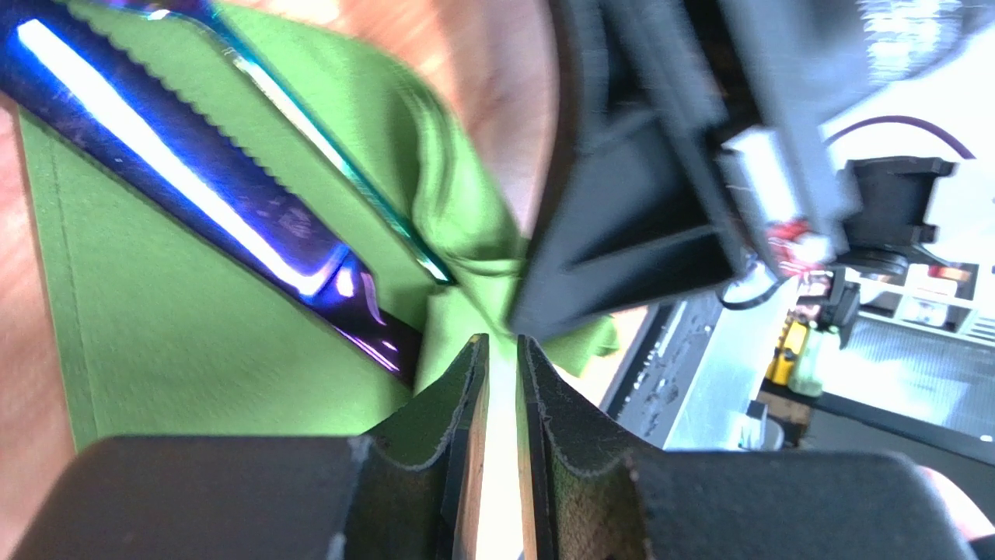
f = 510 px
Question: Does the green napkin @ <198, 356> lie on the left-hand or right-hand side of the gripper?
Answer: Hmm, left.

